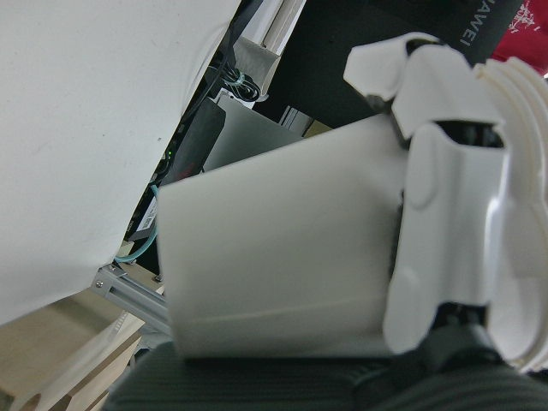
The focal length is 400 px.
> The spot at pixel (120, 131) is how far from the camera?
Approximately 37.9 centimeters.
> Work out how far the spot at pixel (247, 60) is from the camera's viewpoint.
Approximately 73.9 centimeters.
> Of the spot at pixel (483, 176) and the spot at pixel (50, 104), which is a longer way from the camera?
The spot at pixel (50, 104).
